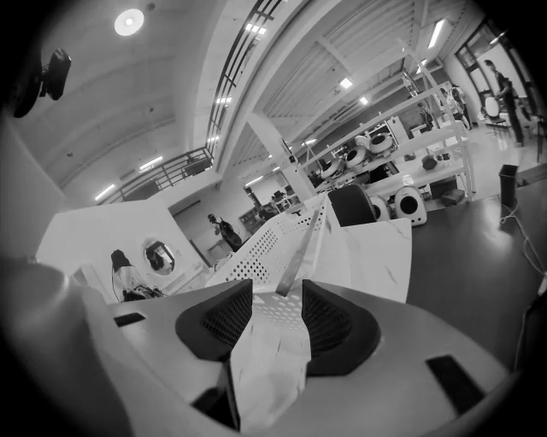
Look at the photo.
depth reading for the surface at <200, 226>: 4.06 m
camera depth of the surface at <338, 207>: 0.85 m
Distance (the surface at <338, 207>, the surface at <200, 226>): 4.37 m
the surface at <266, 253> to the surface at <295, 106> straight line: 3.53 m
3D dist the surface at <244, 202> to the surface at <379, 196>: 4.48 m
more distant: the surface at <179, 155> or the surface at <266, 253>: The surface at <179, 155>
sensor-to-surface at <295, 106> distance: 2.53 m
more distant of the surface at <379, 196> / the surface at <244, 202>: The surface at <244, 202>
